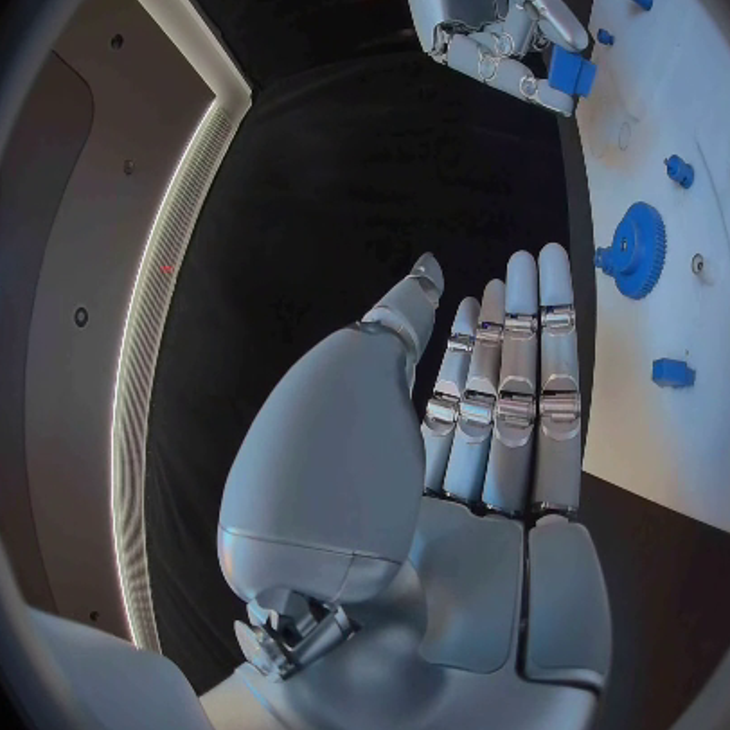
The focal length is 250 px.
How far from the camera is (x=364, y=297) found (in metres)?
0.635

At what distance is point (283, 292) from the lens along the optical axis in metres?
0.750

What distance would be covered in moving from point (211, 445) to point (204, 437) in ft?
0.182

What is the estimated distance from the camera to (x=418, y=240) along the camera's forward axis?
590 mm

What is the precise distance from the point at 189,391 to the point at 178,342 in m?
0.232

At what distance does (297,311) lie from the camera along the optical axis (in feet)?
2.358

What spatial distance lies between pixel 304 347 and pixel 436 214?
1.514ft

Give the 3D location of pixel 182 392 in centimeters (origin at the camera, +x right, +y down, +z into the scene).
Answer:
(-82.2, 10.5, 94.2)

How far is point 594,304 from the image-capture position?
18.1cm

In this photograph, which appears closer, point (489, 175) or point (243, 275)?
point (489, 175)

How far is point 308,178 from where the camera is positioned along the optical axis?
76.9cm

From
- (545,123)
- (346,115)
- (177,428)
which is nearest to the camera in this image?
(545,123)

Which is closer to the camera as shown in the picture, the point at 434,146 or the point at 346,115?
the point at 434,146

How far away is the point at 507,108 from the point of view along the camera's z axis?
19.90 inches

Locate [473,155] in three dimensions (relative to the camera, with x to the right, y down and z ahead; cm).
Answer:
(29.4, -47.3, 54.4)

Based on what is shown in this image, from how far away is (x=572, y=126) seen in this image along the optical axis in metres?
0.202

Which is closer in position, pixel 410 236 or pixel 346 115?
pixel 410 236

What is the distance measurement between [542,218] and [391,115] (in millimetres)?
565

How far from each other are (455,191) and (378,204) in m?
0.220

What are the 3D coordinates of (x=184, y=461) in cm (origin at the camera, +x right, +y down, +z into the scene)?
(-80.4, 34.0, 90.2)

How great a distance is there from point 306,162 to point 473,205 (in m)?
0.623

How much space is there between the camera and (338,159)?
2.380ft

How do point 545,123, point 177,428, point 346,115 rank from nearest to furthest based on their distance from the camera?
point 545,123
point 346,115
point 177,428
